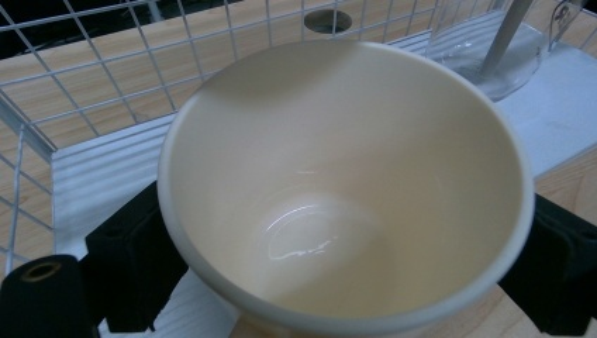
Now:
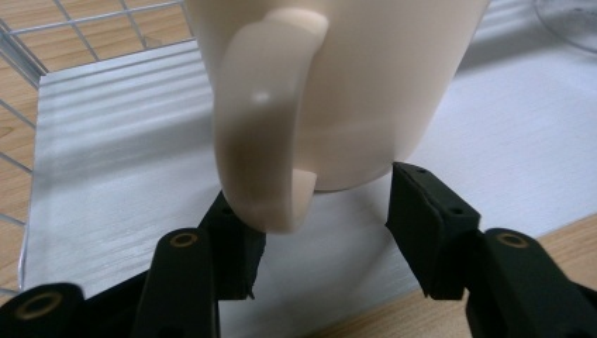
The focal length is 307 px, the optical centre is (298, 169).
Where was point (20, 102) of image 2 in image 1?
[37, 173]
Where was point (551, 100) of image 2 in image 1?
hidden
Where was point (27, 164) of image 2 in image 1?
[49, 223]
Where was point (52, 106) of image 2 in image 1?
[65, 175]
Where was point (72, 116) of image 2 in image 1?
[82, 182]
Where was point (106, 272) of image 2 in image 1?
hidden
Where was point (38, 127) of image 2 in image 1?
[55, 193]
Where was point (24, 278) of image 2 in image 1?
hidden
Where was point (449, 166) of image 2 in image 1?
hidden
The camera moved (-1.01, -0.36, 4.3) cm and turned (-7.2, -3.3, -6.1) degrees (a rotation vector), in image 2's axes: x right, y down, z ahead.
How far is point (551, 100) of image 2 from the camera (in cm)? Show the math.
Same point in image 1: hidden, so can't triangulate
Estimated depth ~ 14.2 cm
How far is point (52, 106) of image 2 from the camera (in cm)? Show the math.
Same point in image 1: (65, 175)
Lens distortion: small
Without the rotation = (65, 175) rotated by (7.2, 3.3, 6.1) degrees = (92, 114)
Parallax in x = 92 - 52 = 40 px
Pixels from centre = 92 - 298 = -206 px
Depth = (focal length * move right - pixels from centre * move ahead) / parallax = (307 * (-1.01) - (-206) * 4.3) / 40 = (-310.07 - (-885.8)) / 40 = 575.73 / 40 = 14.4 cm
